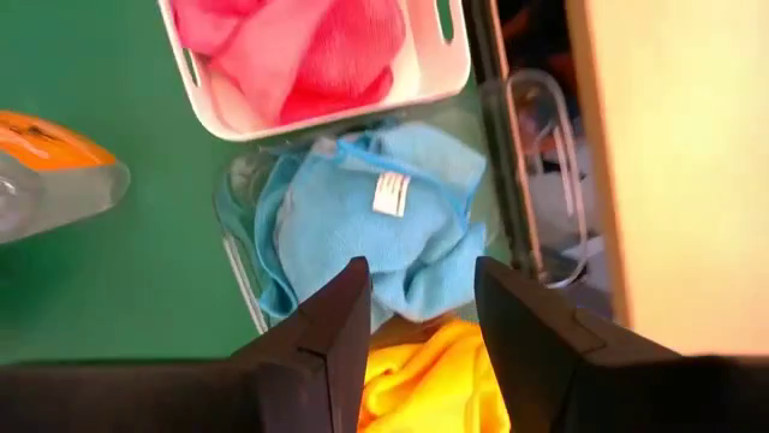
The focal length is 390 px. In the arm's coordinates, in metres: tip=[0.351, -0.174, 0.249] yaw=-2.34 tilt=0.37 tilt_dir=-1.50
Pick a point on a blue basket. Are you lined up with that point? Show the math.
Blue basket: at (359, 245)
Going straight down, the gripper lands at: (341, 223)
Gap right in the picture: about 0.012 m
Gap up in the picture: about -0.015 m
Picture right, in the arm's axes = (cos(yaw), sin(yaw)) = (cos(-2.34), sin(-2.34)) = (-0.696, -0.718)
Picture up, in the arm's axes = (-sin(yaw), cos(yaw)) = (0.718, -0.696)
Move = gap right * picture right + gap up * picture up = 0.012 * (-0.696, -0.718) + (-0.015) * (0.718, -0.696) = (-0.019, 0.002) m
New position = tip + move = (0.351, -0.174) + (-0.019, 0.002) = (0.332, -0.172) m
Distance to move = sqrt((-0.019)^2 + 0.002^2) = 0.019 m
Lined up (within 0.02 m)? 0.019 < 0.02, so yes
